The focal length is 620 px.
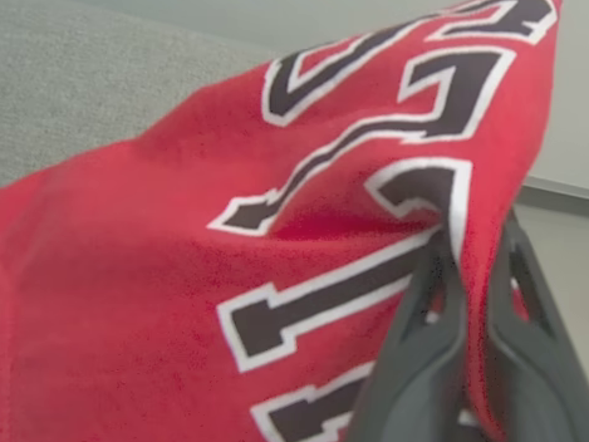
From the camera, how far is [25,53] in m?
0.338

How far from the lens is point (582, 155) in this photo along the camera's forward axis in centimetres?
80.1

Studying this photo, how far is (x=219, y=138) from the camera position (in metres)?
0.147

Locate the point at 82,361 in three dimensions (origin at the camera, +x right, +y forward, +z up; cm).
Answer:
(-4.1, 14.0, -2.8)

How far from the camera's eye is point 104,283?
142 millimetres

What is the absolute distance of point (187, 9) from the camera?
2.218 ft

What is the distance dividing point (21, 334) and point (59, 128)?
17.0 cm

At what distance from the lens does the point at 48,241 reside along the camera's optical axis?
158 millimetres

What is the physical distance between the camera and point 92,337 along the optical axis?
141 millimetres

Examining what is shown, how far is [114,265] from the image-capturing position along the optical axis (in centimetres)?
14.1

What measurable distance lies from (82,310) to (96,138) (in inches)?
6.96

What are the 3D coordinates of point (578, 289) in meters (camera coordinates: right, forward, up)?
(0.382, 0.797, -0.097)

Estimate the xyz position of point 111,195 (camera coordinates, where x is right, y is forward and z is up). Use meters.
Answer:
(-0.039, 0.153, 0.006)

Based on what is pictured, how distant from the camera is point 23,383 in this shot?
0.149 meters

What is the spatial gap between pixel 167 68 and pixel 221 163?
0.765ft
